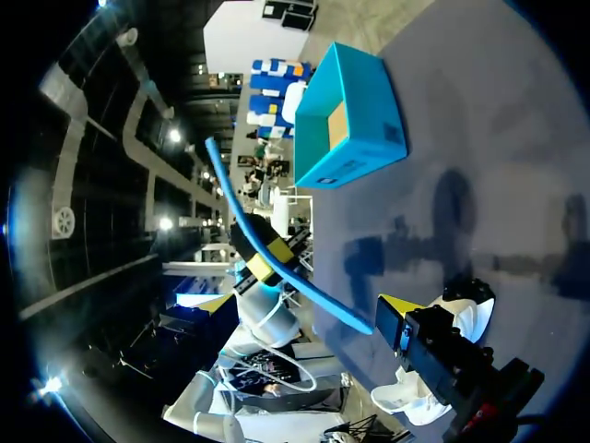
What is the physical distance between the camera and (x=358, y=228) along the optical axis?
1.734ft

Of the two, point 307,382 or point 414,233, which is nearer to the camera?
point 414,233

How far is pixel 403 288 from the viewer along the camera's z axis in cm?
35.4

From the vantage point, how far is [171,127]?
15.900 feet

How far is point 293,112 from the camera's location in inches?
64.64

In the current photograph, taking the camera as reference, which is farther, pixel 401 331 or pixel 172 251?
pixel 172 251

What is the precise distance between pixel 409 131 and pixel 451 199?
16.7 cm

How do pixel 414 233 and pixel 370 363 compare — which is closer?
pixel 414 233

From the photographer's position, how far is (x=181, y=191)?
19.697 feet

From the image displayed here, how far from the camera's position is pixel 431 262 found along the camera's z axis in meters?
0.289

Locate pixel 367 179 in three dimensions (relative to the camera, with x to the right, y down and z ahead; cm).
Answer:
(15.5, -12.4, 48.0)

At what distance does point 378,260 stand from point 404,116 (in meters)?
0.336

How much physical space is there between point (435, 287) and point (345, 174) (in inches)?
13.69

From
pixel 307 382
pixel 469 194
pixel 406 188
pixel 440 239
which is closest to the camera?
pixel 469 194

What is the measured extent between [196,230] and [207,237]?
1.745 feet

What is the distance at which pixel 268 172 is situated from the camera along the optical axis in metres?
4.869

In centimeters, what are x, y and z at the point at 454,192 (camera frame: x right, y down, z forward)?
(23.3, -5.5, 24.0)

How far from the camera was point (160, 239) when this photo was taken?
16.530ft

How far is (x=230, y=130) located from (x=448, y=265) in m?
8.119

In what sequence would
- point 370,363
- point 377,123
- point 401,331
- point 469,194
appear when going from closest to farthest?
point 401,331
point 469,194
point 377,123
point 370,363

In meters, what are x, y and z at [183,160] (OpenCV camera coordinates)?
(-4.703, -2.536, 5.972)

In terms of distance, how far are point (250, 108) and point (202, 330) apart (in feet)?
14.910

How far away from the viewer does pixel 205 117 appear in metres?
5.911
